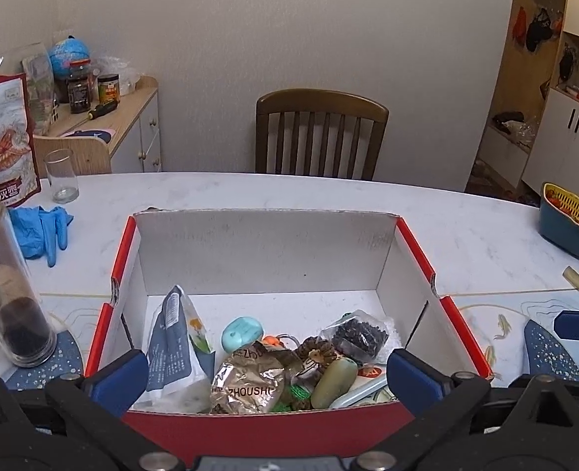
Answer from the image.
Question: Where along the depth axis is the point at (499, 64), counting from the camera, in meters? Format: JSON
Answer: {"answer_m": 1.215}

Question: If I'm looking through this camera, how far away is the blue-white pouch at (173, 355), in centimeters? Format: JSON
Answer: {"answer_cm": 27.5}

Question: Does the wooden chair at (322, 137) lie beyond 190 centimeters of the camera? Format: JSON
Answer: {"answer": false}

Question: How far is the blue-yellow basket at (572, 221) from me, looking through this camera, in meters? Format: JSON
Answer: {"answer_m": 0.546}

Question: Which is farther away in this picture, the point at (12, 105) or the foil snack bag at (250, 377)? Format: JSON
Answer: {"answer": "point at (12, 105)"}

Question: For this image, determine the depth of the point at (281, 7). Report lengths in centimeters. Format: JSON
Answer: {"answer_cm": 103.6}

